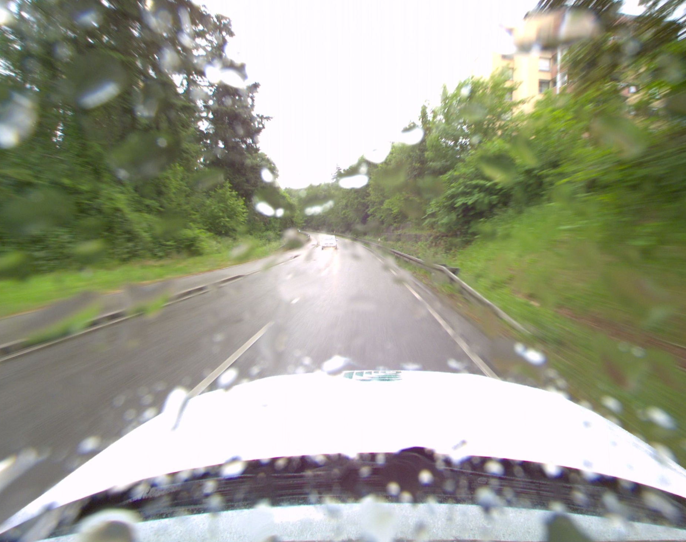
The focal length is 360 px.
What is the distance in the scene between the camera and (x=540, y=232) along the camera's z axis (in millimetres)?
9658

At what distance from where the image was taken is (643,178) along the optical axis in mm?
6736

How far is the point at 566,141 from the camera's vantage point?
458 inches

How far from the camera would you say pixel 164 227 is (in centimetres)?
2071

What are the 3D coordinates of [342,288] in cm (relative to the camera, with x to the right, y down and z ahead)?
(4, 50, 1115)

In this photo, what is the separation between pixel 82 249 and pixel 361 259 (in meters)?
15.6

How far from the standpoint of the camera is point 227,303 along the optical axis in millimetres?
8996

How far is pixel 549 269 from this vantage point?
7.84 m

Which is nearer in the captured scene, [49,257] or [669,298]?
[669,298]

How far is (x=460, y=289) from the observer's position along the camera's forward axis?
794 cm

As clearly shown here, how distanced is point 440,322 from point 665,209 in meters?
5.01

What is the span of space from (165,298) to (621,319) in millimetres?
9669

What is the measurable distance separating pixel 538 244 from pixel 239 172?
44.6 meters

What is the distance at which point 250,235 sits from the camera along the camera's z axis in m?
43.8

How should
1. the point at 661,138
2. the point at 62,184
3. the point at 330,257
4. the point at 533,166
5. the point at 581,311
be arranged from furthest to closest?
the point at 330,257 > the point at 62,184 > the point at 533,166 > the point at 661,138 > the point at 581,311

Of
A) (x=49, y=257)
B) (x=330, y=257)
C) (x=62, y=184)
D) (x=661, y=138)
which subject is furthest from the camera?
(x=330, y=257)

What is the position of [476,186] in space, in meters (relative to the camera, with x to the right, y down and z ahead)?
(6.32, -3.91, 16.09)

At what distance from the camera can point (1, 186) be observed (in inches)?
637

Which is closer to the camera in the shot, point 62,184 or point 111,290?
point 111,290

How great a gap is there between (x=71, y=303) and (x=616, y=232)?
11734 millimetres

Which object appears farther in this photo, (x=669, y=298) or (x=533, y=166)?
(x=533, y=166)

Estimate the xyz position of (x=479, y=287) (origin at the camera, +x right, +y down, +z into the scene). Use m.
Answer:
(3.67, 0.43, 9.41)

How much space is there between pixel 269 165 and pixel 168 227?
1654 inches
